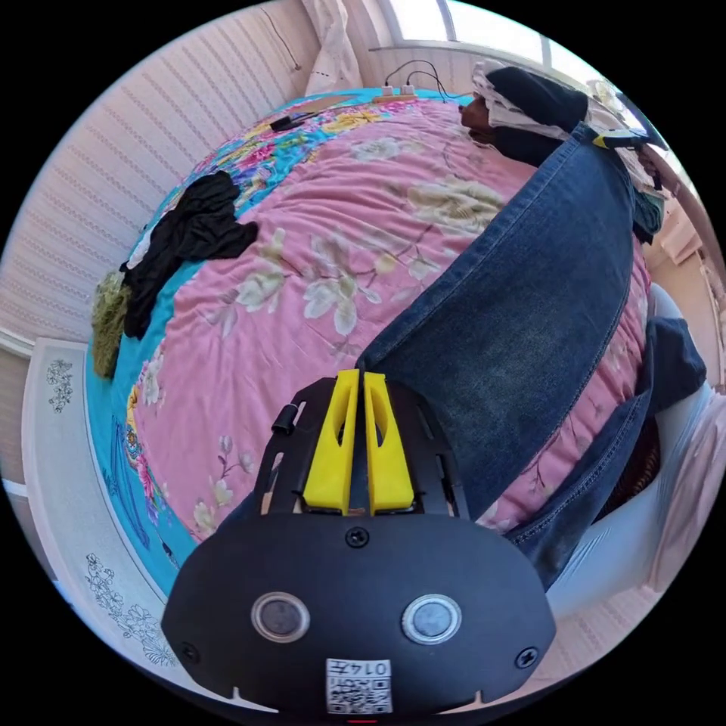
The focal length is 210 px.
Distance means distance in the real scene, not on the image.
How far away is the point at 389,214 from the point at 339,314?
0.754ft

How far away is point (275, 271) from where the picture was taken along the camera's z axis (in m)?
0.37

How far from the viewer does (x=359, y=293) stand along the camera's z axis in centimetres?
33.1

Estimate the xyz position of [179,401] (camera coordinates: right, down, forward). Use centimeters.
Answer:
(-41.1, 6.7, 35.7)

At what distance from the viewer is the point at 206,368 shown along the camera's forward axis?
0.35m

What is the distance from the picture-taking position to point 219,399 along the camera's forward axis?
33.5 centimetres

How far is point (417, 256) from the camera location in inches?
12.67

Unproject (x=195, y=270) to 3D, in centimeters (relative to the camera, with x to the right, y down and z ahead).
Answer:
(-46.1, -26.9, 42.4)

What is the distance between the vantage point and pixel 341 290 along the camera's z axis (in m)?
0.34

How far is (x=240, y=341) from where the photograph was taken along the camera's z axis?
13.81 inches

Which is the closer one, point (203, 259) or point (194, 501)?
point (194, 501)

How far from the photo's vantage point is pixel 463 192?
0.32 meters

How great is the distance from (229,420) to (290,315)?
0.21 m

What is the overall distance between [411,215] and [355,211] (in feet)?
0.38

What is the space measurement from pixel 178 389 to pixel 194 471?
18.2 cm

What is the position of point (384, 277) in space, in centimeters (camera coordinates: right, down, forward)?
(2.9, -15.2, 32.8)

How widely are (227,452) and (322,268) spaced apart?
37.2 cm

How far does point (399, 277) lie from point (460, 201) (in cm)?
22.6

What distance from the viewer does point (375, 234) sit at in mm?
345

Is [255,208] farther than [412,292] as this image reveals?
Yes
